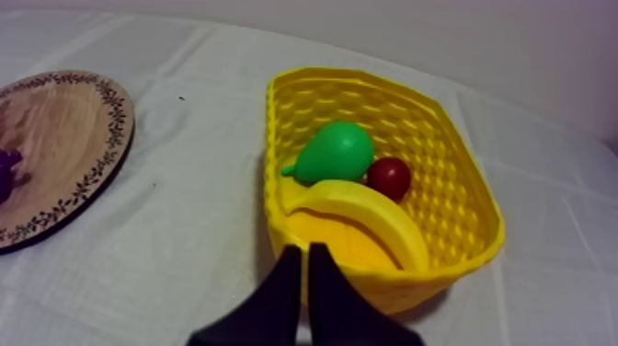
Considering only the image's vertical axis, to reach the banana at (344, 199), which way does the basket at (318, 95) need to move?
Down.

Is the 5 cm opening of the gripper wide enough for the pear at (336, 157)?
Nope.

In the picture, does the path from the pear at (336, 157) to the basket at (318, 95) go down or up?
Up.

